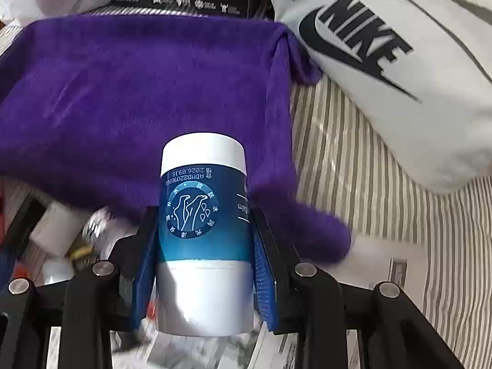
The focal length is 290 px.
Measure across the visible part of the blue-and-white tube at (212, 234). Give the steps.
Physical size ≈ 3.3 cm
Opposite edges: (157, 235), (251, 234)
Size in the image = √((251 - 157)² + (235 - 234)²) = 94 px
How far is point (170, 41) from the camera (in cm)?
29.7
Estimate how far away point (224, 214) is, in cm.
9.5
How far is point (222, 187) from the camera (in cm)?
9.9
